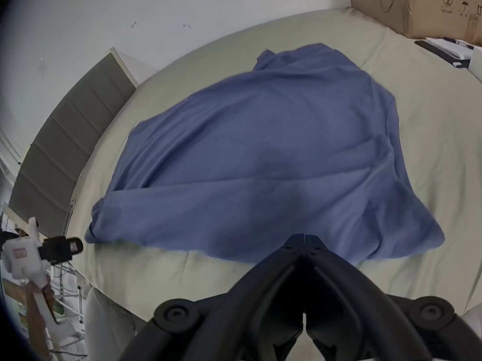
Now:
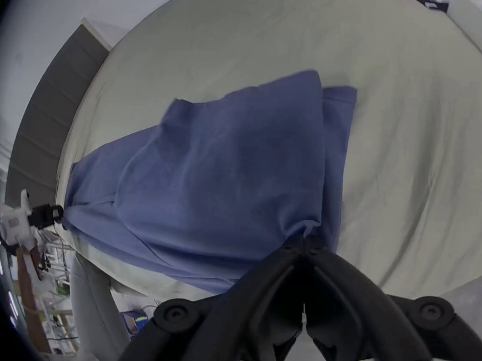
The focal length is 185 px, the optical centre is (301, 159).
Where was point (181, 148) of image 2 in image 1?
[293, 203]
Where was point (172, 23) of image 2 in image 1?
[219, 70]
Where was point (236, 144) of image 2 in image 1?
[359, 199]
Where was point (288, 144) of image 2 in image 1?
[402, 197]
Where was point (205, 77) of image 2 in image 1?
[294, 133]
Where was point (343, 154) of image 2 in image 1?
[438, 201]
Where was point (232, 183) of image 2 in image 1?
[361, 233]
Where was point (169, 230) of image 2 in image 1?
hidden
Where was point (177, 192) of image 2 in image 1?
hidden
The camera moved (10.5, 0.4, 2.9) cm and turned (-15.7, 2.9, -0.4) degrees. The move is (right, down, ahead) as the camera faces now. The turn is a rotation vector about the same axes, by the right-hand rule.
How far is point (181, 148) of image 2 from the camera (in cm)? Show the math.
Same point in image 1: (293, 203)
Lens distortion: too large to triangulate
Depth by eye ≈ 16.5 cm
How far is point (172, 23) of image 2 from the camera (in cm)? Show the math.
Same point in image 1: (219, 70)
Lens distortion: too large to triangulate
Depth by eye ≈ 34.6 cm
